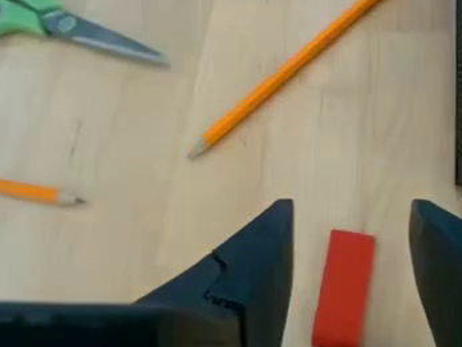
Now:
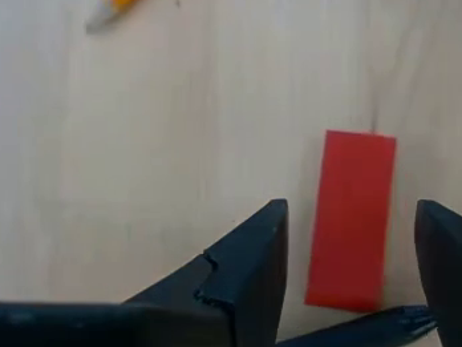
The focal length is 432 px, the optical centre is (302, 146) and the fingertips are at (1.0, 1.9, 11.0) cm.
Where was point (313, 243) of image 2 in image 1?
[317, 303]
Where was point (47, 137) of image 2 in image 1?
[155, 224]
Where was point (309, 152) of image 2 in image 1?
[319, 245]
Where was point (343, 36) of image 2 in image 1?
[346, 171]
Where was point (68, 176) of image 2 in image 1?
[165, 251]
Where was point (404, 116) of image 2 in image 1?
[382, 225]
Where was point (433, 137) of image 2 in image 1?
[399, 241]
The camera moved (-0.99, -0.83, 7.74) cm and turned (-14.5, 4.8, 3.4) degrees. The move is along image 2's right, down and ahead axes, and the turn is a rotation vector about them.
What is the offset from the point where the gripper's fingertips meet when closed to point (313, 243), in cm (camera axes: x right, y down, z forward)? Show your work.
Match in image 1: (317, 303)
Lens distortion: small
Corrected for the turn = (317, 303) rotated by (14.5, -4.8, -3.4) degrees = (286, 187)
Parallax in y = 187 - 243 = -56 px
Pixels from centre = 187 - 146 = 41 px
Depth = (focal length × move down - pixels from centre × move ahead) / parallax = (432 × (-0.83) - 41 × 7.74) / (-56) = (-358.56 - 317.34) / (-56) = -675.9 / (-56) = 12.1 cm
Right of the camera = (x - centre x) × depth / focal length = (313 - 302) × 12.1 / 432 = 0.3 cm
Down from the camera = (y - centre y) × depth / focal length = (243 - 146) × 12.1 / 432 = 2.7 cm
Offset = (right, down, depth) - fingertips = (0.3, 2.7, 12.1) - (1.0, 1.9, 11.0) = (-0.7, 0.8, 1.1) cm
If I closed now, would that point be between the fingertips? maybe
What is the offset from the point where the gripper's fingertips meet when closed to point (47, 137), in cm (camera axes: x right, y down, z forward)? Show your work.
Match in image 1: (155, 224)
Lens distortion: small
Corrected for the turn = (155, 224) rotated by (14.5, -4.8, -3.4) degrees = (118, 124)
Parallax in x = 118 - 47 = 71 px
Pixels from centre = 118 - 302 = -184 px
Depth = (focal length × move right - pixels from centre × move ahead) / parallax = (432 × (-0.99) - (-184) × 7.74) / 71 = (-427.68 - (-1424.16)) / 71 = 996.48 / 71 = 14.0 cm
Right of the camera = (x - centre x) × depth / focal length = (47 - 302) × 14.0 / 432 = -8.3 cm
Down from the camera = (y - centre y) × depth / focal length = (137 - 146) × 14.0 / 432 = -0.3 cm
Offset = (right, down, depth) - fingertips = (-8.3, -0.3, 14.0) - (1.0, 1.9, 11.0) = (-9.3, -2.2, 3.0) cm
If I closed now, would that point be between the fingertips? no
